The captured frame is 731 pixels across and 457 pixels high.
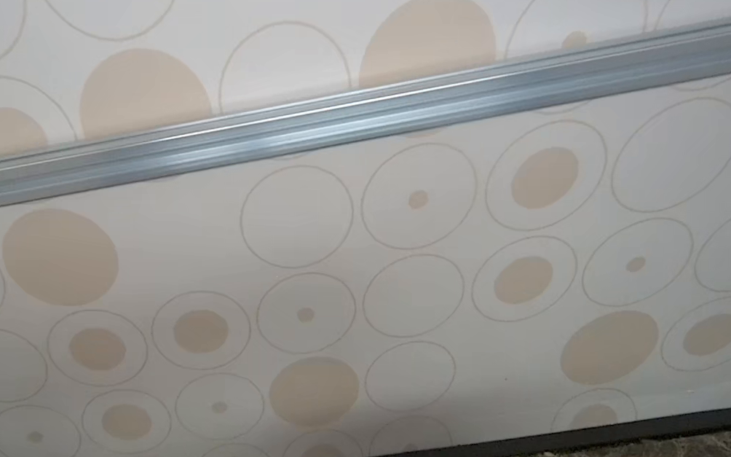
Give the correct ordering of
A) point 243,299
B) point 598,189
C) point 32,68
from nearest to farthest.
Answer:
1. point 32,68
2. point 243,299
3. point 598,189

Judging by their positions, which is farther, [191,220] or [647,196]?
[647,196]

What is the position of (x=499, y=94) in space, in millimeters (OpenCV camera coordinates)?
(92, -94, 404)

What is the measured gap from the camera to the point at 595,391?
2.213 feet

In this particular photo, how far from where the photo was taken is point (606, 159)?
0.499m

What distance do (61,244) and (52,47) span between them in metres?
0.167

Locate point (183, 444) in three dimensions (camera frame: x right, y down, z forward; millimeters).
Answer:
(-223, 248, 561)

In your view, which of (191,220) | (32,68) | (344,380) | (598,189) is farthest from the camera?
(344,380)

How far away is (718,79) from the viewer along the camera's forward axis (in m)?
0.481

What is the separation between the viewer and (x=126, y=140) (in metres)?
0.346

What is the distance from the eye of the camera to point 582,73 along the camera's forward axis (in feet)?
1.358

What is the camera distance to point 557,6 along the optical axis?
407 mm

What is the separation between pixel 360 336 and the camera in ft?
1.787

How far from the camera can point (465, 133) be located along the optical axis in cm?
44.7

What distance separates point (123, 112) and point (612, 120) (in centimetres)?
40.7

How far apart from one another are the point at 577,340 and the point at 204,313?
1.364 feet

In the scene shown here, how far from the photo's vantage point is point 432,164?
1.493 ft

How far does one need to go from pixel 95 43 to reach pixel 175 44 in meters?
0.059

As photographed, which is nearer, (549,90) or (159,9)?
(159,9)

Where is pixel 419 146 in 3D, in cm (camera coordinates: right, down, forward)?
(3.9, -6.5, 44.2)

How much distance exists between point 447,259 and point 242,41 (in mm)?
282

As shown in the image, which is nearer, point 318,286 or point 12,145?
point 12,145

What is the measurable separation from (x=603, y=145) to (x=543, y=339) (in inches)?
8.61
